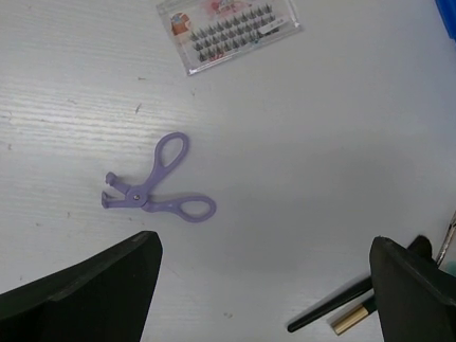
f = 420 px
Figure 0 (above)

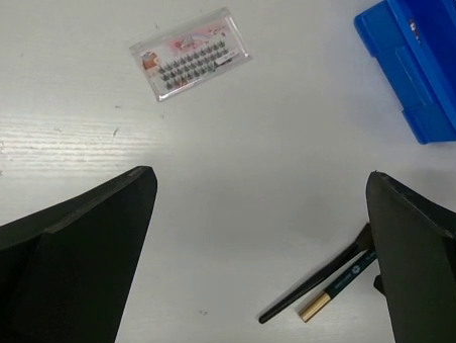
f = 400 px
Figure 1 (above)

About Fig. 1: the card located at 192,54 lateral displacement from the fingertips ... 8.7 cm left
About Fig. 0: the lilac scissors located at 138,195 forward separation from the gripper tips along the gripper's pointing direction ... 15.2 cm
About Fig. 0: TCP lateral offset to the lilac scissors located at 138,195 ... 12.0 cm left
